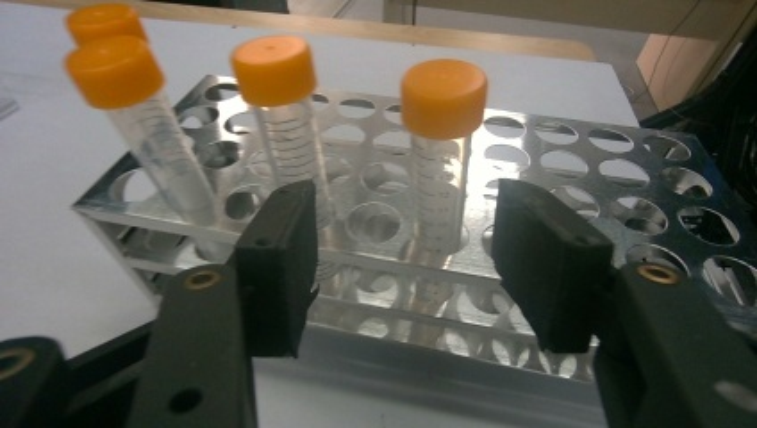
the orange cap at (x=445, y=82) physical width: 1.9 cm
